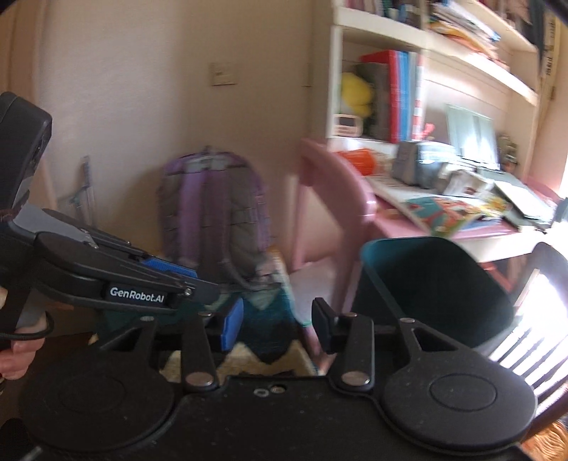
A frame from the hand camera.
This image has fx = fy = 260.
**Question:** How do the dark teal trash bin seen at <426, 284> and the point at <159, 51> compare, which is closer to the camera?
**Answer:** The dark teal trash bin seen at <426, 284>

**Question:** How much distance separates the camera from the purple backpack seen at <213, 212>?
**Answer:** 78.2 centimetres

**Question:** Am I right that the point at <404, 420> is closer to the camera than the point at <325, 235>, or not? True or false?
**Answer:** True

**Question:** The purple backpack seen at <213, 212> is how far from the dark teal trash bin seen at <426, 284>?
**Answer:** 60.9 centimetres

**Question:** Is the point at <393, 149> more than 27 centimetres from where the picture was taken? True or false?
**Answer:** True

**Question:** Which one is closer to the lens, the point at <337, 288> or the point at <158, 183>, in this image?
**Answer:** The point at <337, 288>

